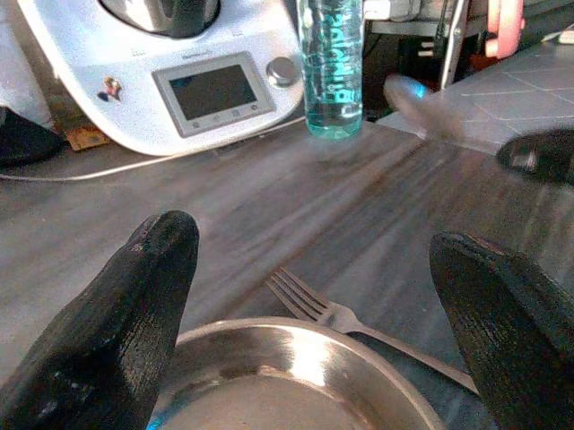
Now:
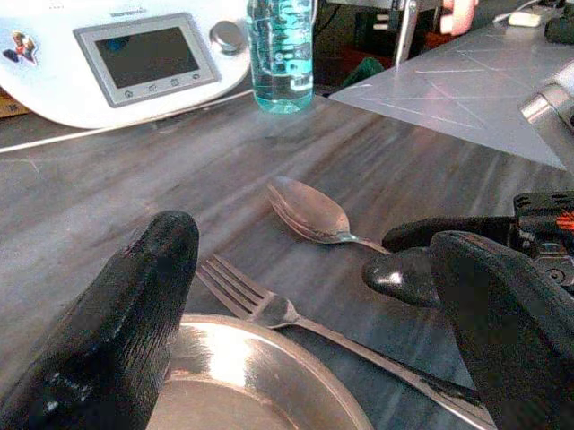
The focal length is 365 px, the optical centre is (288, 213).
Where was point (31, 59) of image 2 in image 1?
[118, 98]
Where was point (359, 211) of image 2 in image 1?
[412, 230]
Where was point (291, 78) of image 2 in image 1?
[342, 106]
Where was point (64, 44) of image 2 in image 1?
[144, 84]
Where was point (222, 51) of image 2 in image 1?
[278, 84]
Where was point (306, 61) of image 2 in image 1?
[356, 90]
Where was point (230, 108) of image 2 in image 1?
[285, 135]
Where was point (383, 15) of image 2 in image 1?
[427, 43]
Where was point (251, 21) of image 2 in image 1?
[305, 56]
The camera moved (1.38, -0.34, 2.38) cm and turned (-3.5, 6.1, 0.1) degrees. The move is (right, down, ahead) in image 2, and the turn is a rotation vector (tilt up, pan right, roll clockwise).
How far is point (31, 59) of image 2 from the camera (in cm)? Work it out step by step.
In image 1: (118, 98)
Lens distortion: small
With the camera's turn undone = (118, 98) rotated by (3.5, -6.1, -0.1) degrees = (63, 66)
Parallax in x = 63 - 31 = 32 px
Pixels from centre = 63 - 288 = -225 px
Depth = (focal length × move right - pixels from centre × move ahead) / parallax = (365 × 1.38 - (-225) × 2.38) / 32 = (503.7 - (-535.5)) / 32 = 1039.2 / 32 = 32.5 cm
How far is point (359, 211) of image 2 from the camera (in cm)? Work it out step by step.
In image 1: (412, 230)
Lens distortion: small
With the camera's turn undone = (412, 230) rotated by (3.5, -6.1, -0.1) degrees = (370, 207)
Parallax in x = 370 - 359 = 11 px
Pixels from centre = 370 - 288 = 82 px
Depth = (focal length × move right - pixels from centre × move ahead) / parallax = (365 × 1.38 - 82 × 2.38) / 11 = (503.7 - 195.16) / 11 = 308.54 / 11 = 28.0 cm
